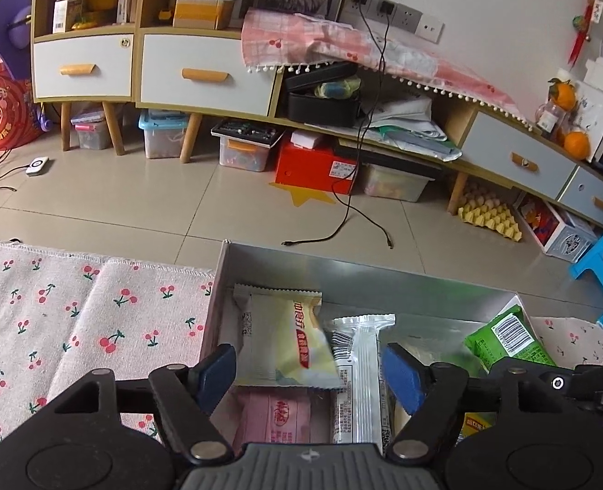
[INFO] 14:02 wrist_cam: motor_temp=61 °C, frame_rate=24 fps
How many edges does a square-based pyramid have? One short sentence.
A square-based pyramid has eight edges.
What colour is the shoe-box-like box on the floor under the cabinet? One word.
Red
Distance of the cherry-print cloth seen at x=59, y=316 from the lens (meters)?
0.190
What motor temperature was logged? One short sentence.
The logged motor temperature was 61 °C.
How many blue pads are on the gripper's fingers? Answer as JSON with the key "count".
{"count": 2}
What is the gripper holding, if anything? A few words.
Nothing, it's open
